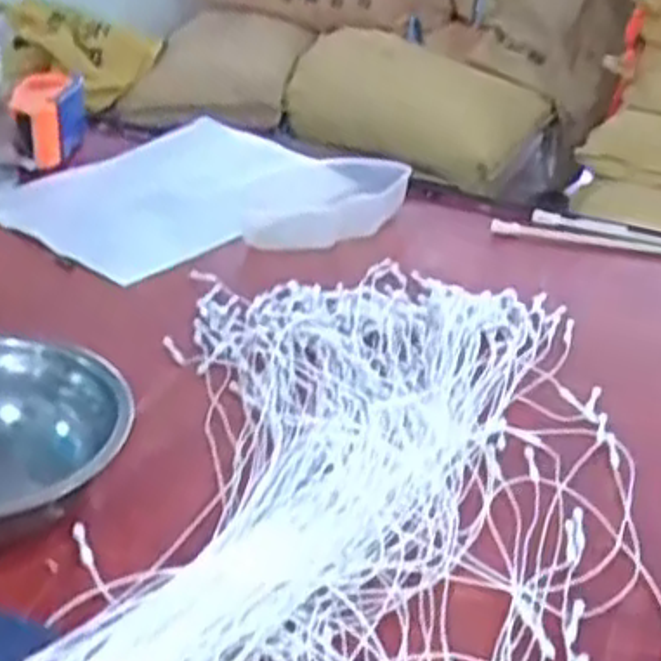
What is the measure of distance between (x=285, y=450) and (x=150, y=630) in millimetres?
158

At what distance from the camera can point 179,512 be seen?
580 mm

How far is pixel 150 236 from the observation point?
35.51 inches

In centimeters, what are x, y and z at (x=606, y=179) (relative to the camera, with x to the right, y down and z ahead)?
(69.0, -37.8, 259.5)

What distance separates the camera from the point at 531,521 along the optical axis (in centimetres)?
56.2

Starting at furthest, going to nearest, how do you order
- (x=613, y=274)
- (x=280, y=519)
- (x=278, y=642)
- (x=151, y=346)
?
(x=613, y=274), (x=151, y=346), (x=280, y=519), (x=278, y=642)

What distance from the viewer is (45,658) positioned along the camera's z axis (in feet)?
1.52

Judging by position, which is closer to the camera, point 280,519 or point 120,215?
point 280,519

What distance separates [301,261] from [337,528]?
364 millimetres

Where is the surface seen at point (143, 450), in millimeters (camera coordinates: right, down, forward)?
(-117, 74, 650)

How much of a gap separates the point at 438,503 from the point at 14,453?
24.6 centimetres

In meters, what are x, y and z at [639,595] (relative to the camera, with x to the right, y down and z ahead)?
(0.153, 0.132, 0.527)

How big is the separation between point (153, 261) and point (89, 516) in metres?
0.36

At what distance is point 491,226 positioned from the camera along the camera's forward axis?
0.91 m

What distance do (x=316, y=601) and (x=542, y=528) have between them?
0.14 metres

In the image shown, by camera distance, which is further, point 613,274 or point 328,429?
point 613,274

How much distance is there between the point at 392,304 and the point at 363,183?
0.807ft

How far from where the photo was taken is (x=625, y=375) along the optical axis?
2.383ft

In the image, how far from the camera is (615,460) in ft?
2.03

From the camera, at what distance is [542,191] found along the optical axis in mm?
2773

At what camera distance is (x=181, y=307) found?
758mm

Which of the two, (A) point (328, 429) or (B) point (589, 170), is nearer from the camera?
(A) point (328, 429)

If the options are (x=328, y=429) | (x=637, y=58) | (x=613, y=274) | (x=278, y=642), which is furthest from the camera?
(x=637, y=58)
